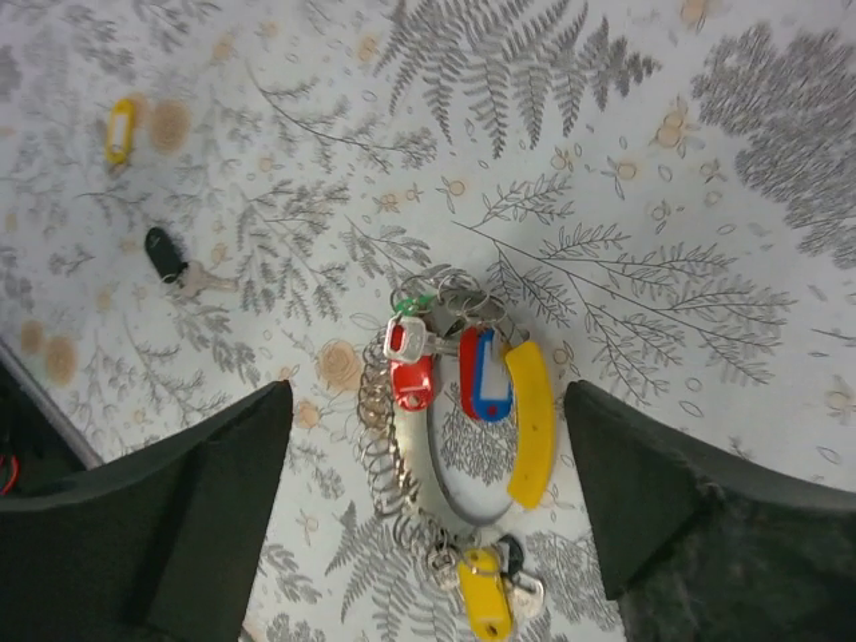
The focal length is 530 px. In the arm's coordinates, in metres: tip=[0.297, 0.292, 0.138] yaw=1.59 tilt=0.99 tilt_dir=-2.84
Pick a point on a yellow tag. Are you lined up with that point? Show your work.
Yellow tag: at (488, 611)
Where the gripper would land, going straight down: (523, 378)
Offset right in the picture ≈ -0.021 m
Offset up in the picture ≈ -0.121 m
Picture right, in the arm's axes = (cos(yaw), sin(yaw)) = (cos(1.59), sin(1.59)) = (-0.019, 1.000)
Picture up, in the arm's axes = (-sin(yaw), cos(yaw)) = (-1.000, -0.019)
Move = offset right × picture right + offset up × picture up = -0.021 × (-0.019, 1.000) + (-0.121) × (-1.000, -0.019) = (0.121, -0.019) m
Goal = tip + move = (0.297, 0.292) + (0.121, -0.019) = (0.418, 0.273) m
Length of the move = √(0.121² + (-0.019)²) = 0.122 m
Lined up (within 0.02 m)? 0.122 ≥ 0.02, so no
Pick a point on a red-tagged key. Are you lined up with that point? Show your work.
Red-tagged key: at (468, 348)
Where the gripper would land, going straight down: (523, 378)
Offset right in the picture ≈ -0.029 m
Offset up in the picture ≈ 0.015 m
Picture right, in the arm's axes = (cos(yaw), sin(yaw)) = (cos(1.59), sin(1.59)) = (-0.019, 1.000)
Picture up, in the arm's axes = (-sin(yaw), cos(yaw)) = (-1.000, -0.019)
Move = offset right × picture right + offset up × picture up = -0.029 × (-0.019, 1.000) + 0.015 × (-1.000, -0.019) = (-0.014, -0.029) m
Goal = tip + move = (0.297, 0.292) + (-0.014, -0.029) = (0.283, 0.263) m
Length of the move = √((-0.014)² + (-0.029)²) = 0.032 m
Lined up (within 0.02 m)? 0.032 ≥ 0.02, so no
